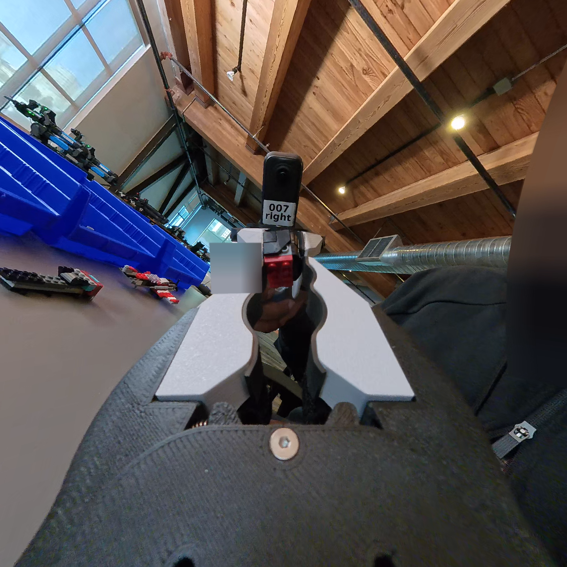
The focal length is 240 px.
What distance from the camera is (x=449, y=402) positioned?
0.062 meters

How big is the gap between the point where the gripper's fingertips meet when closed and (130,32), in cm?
496.1

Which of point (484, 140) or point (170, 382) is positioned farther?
point (484, 140)

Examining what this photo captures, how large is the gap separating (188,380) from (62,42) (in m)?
4.412

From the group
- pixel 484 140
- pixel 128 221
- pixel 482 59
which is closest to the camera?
pixel 128 221

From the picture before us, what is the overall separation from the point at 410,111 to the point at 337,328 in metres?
3.344

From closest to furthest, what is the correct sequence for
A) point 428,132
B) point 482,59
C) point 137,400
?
1. point 137,400
2. point 482,59
3. point 428,132

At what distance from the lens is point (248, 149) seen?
488.2cm

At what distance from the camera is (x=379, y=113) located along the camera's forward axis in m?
2.440

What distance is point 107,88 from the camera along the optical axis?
3368 mm

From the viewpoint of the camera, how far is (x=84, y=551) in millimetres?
38

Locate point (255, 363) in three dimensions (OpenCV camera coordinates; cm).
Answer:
(-0.8, 2.4, 7.3)

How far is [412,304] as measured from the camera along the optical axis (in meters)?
0.337

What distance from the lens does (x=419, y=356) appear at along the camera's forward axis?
0.074 m

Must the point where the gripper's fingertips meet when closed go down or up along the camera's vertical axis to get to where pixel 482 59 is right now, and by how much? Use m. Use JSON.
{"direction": "up", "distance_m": 1.724}

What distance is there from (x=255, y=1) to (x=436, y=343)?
397.9 cm

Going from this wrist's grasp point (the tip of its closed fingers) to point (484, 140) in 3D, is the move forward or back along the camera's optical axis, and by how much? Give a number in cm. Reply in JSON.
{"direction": "forward", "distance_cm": 215.0}

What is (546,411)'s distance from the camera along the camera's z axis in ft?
0.614

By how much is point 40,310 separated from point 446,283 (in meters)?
0.470

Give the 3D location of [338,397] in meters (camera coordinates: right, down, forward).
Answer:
(0.016, 0.032, 0.068)

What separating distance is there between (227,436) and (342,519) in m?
0.026

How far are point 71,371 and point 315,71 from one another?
3789 mm

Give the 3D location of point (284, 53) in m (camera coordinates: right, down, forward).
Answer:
(0.011, -2.552, 2.637)

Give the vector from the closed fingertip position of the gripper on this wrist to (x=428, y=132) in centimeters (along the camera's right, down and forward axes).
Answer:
(155.7, -160.8, 241.0)

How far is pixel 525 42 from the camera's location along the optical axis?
5.417 feet

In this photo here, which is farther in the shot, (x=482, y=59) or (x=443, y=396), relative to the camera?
(x=482, y=59)

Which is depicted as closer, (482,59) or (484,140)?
(482,59)
